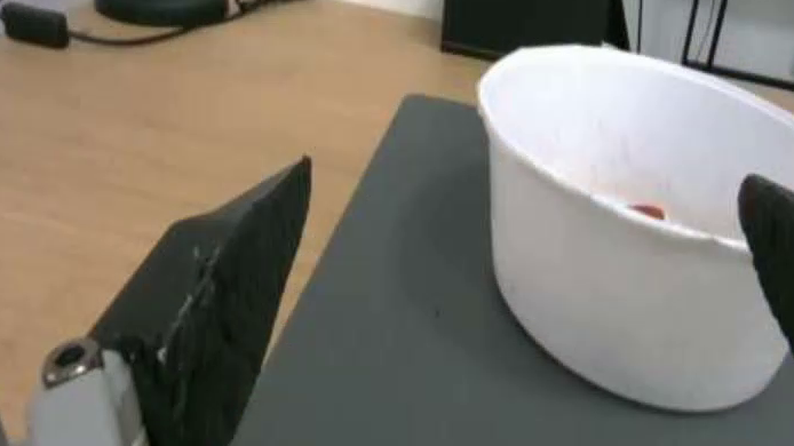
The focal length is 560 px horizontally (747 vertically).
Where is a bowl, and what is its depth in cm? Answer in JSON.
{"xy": [640, 240], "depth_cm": 25.8}
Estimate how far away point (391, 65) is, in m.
0.66
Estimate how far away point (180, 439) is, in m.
0.08
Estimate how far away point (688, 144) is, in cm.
42.7
